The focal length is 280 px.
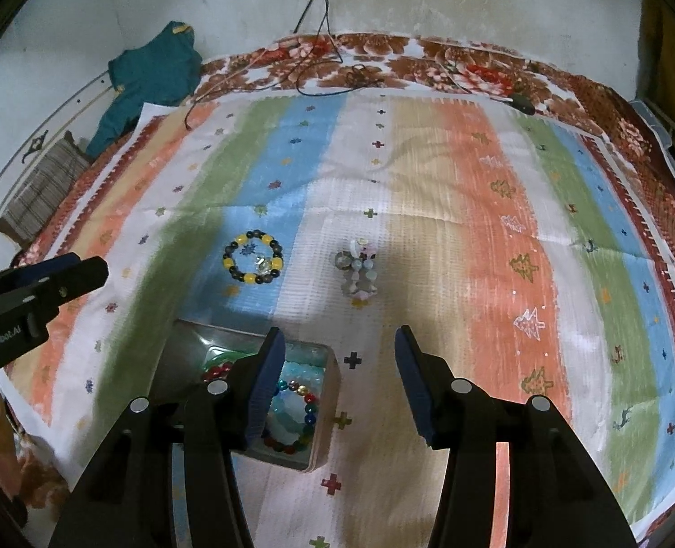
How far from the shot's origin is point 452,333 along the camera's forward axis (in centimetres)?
24.2

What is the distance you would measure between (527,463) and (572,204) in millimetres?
454

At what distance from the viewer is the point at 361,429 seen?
0.20 meters

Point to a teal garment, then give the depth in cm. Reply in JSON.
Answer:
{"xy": [154, 80], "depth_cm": 58.7}

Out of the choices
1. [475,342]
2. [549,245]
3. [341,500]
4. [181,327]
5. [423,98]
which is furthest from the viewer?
[423,98]

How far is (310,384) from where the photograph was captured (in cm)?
22.5

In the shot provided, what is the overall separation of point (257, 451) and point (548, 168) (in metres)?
0.58

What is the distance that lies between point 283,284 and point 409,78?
610 mm

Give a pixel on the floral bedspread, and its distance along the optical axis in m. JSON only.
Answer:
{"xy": [435, 55], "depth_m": 0.568}

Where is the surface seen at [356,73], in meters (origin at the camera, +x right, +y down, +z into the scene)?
(0.046, -0.523, 0.584)

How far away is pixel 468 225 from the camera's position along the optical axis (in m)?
0.30

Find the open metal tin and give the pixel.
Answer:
[324, 415]

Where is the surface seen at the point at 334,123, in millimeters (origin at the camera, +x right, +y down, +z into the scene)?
(-7, -274, 452)

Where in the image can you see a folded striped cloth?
(43, 186)

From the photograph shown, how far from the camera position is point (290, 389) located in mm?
224

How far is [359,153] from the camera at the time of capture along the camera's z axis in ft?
1.30

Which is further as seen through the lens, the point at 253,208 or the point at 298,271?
the point at 253,208

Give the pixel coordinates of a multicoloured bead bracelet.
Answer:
(300, 415)

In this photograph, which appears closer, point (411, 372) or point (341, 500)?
point (411, 372)

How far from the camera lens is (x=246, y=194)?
37.3 centimetres

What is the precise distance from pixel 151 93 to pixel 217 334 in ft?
2.85

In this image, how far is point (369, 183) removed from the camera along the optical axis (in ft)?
1.14
